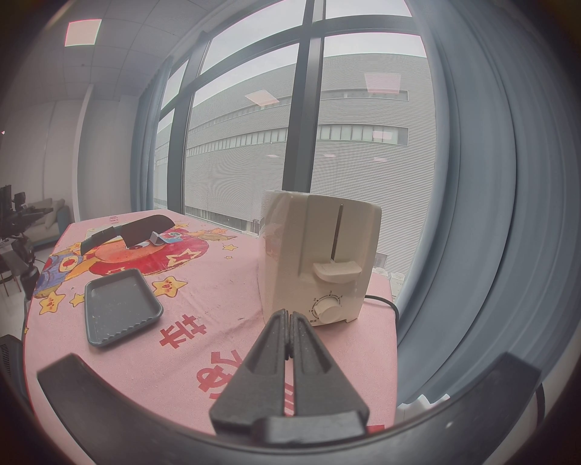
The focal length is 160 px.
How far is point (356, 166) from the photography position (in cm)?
60.2

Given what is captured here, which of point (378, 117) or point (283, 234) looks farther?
point (378, 117)

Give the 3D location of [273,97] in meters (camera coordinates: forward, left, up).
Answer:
(0.768, 0.104, 0.811)

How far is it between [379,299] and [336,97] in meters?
0.831

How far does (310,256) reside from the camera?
0.496 feet

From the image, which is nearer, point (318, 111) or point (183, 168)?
point (318, 111)

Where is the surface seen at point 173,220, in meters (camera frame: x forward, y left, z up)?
(0.611, 0.527, 0.054)

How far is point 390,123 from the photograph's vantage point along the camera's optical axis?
496 millimetres

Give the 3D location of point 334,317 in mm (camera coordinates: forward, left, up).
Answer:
(159, -49, -95)

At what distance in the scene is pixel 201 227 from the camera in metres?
0.557

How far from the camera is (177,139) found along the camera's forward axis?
1299mm

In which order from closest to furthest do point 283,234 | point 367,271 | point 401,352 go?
point 283,234 < point 367,271 < point 401,352

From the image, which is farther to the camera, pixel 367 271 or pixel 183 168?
pixel 183 168

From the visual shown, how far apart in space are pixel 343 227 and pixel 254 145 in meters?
0.951

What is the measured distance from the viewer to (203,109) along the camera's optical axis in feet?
3.745

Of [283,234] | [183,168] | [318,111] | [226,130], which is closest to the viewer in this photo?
[283,234]

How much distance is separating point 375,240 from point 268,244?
12.2 cm

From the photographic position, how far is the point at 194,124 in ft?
4.110

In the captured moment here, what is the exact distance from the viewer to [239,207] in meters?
1.035

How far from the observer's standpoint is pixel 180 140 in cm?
131.9

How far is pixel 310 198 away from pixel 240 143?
105.2cm

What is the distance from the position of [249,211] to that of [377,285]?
861mm

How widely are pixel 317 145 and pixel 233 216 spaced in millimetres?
736
